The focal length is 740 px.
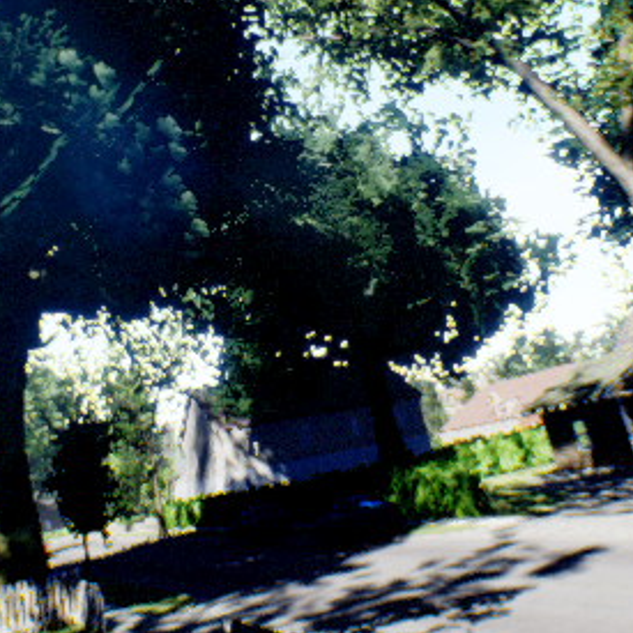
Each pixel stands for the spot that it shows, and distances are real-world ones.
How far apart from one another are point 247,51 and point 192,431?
1904 inches

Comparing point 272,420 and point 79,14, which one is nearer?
point 79,14

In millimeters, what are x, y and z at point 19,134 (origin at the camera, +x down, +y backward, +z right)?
(-4580, -17327, -7519)

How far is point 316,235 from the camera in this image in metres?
46.1

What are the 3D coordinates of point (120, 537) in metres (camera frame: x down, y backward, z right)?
(19.46, -70.34, -18.27)

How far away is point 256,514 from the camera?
4186 centimetres

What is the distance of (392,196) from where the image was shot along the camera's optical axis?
4830 cm

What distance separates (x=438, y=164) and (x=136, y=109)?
34.7 meters

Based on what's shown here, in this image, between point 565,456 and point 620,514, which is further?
point 565,456

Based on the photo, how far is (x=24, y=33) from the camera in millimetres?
18412

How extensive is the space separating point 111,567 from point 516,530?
2474 centimetres

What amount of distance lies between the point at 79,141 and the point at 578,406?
34.3m

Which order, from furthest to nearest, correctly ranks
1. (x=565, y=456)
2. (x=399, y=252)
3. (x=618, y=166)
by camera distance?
1. (x=399, y=252)
2. (x=565, y=456)
3. (x=618, y=166)

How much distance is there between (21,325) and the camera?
21.7 metres

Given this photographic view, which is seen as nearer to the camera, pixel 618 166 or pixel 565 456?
pixel 618 166

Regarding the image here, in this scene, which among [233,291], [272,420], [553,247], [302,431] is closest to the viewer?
[233,291]

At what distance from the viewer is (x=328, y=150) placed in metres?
46.5

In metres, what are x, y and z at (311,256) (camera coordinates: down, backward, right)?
(-4.12, -47.62, -0.50)

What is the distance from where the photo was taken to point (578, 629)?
14.4 m

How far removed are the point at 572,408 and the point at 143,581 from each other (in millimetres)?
24753

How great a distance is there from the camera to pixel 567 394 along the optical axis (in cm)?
4440

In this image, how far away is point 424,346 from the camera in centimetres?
5840

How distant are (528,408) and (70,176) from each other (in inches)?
1362
